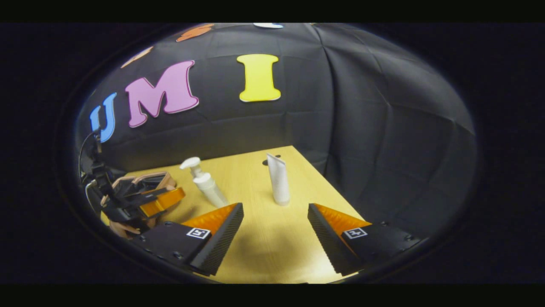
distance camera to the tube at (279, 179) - 24.9 centimeters
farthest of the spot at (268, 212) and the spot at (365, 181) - the spot at (365, 181)
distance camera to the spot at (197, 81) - 30.8 centimeters
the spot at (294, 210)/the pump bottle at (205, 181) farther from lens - the spot at (294, 210)
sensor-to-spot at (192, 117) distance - 41.1 centimeters
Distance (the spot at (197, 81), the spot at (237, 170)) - 44.0 centimeters
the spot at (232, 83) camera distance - 37.0 centimeters
